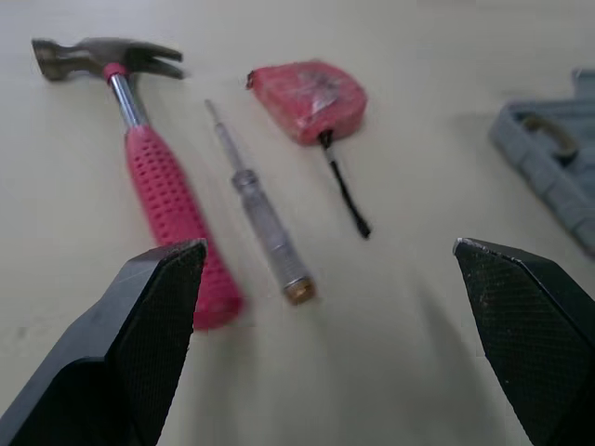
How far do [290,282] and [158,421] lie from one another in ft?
0.268

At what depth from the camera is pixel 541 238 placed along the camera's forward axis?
0.200 m

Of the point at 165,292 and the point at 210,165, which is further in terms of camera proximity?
the point at 210,165

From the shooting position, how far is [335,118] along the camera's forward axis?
20.1 cm

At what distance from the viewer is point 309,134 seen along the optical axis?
0.657ft

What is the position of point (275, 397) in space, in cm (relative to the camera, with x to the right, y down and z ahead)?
(-0.8, 6.1, 12.6)

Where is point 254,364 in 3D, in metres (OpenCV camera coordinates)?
(-0.016, 0.052, 0.131)

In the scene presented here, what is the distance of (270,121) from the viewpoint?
0.685 ft

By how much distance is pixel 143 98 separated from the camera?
194mm

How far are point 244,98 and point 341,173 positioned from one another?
0.074 m

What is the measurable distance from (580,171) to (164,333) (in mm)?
268

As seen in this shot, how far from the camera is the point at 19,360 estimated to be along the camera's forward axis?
0.372ft

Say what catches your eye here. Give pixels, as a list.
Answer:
- clear tester screwdriver (261, 223)

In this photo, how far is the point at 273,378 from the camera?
129mm

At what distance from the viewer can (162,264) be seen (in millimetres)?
76

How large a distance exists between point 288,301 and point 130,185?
0.085m

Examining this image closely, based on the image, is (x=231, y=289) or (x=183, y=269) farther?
(x=231, y=289)

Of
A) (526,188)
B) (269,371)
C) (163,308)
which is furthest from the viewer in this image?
(526,188)
